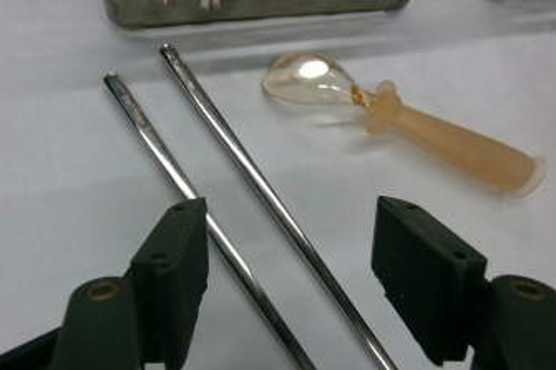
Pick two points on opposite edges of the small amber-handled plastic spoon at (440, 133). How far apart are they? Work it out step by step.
Physical size ≈ 14.1 cm
Edge pixels: (274, 64), (544, 177)
Size in the image = √((544 - 274)² + (177 - 64)²) = 293 px
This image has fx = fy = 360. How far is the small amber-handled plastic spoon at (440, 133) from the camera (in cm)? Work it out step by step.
Distance from the camera = focal length · physical size / size in the image = 360 · 14.1 / 293 = 17.3 cm
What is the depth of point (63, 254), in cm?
13.0
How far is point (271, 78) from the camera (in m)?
0.163
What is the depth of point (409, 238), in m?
0.084
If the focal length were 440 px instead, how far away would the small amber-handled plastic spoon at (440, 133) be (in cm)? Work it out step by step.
Distance from the camera = focal length · physical size / size in the image = 440 · 14.1 / 293 = 21.2 cm
